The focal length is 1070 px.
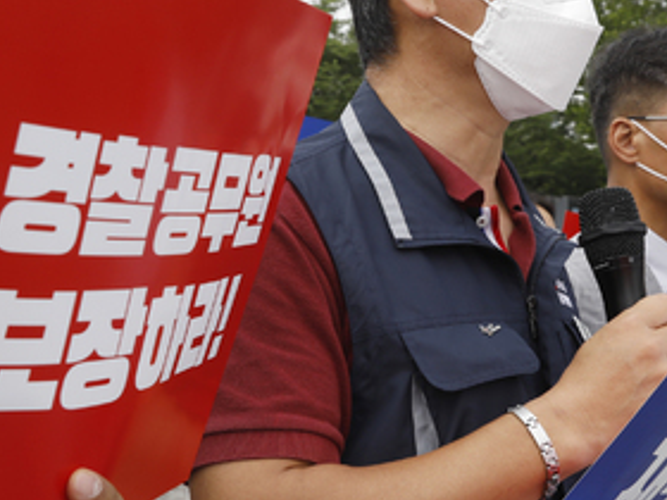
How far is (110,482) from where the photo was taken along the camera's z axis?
2.81 feet

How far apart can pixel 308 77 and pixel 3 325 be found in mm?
366

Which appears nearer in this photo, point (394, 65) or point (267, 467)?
point (267, 467)

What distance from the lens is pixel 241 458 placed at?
1270 millimetres

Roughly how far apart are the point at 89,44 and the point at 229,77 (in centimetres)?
15

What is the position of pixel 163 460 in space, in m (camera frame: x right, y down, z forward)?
(-0.14, 0.18, 0.92)

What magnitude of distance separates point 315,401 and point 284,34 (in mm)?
573

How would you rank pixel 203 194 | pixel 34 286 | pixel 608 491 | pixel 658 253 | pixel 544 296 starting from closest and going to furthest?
1. pixel 34 286
2. pixel 203 194
3. pixel 608 491
4. pixel 544 296
5. pixel 658 253

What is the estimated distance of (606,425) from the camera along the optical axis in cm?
132

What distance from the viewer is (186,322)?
87cm

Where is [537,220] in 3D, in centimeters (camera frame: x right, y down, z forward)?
(37, -5, 193)

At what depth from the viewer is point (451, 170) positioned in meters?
1.62

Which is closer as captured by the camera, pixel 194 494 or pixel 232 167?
pixel 232 167

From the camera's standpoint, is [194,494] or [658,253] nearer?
[194,494]

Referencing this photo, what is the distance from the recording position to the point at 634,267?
173cm

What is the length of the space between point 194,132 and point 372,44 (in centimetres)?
105

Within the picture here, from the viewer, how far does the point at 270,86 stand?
0.88 meters

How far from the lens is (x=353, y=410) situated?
1.45 m

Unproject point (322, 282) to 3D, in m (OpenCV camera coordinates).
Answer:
(-0.01, 0.04, 1.41)

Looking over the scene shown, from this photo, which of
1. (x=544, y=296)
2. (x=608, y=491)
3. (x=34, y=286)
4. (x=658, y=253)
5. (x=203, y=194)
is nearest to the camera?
(x=34, y=286)

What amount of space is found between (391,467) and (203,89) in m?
0.65

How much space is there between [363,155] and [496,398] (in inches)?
15.8

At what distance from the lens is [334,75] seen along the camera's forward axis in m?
31.7
